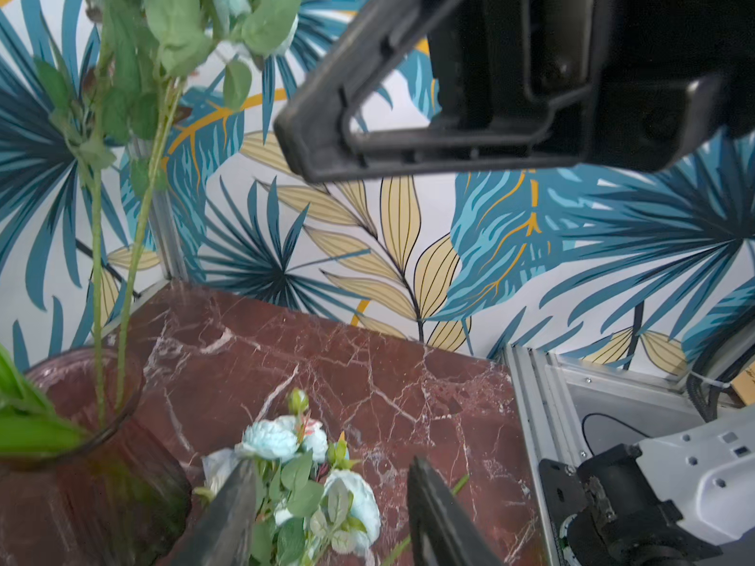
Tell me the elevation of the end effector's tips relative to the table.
336 mm.
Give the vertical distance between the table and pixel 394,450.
0 mm.
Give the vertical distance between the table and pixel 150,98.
390 mm.
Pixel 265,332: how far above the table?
0 mm.
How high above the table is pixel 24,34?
409 mm.
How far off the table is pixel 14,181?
254 mm.
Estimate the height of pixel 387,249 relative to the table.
146 mm.
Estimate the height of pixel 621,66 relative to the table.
432 mm.
